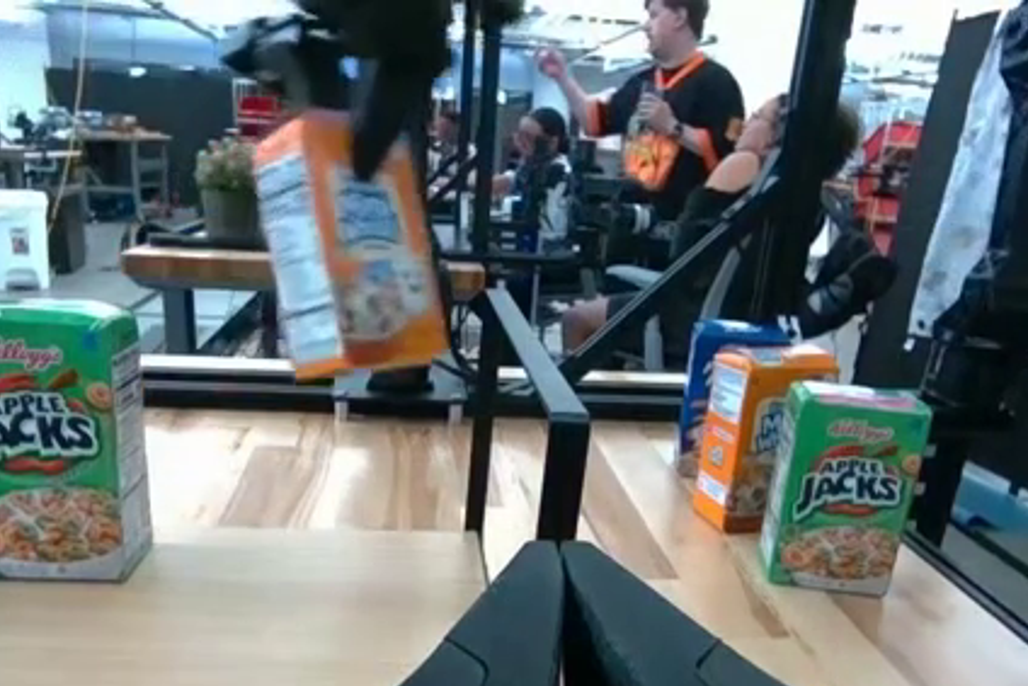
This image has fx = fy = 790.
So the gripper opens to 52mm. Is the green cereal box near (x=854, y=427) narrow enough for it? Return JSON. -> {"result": false}
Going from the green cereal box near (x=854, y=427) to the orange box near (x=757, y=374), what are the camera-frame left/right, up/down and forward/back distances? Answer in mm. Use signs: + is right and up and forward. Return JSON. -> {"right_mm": -32, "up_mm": 37, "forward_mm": 73}
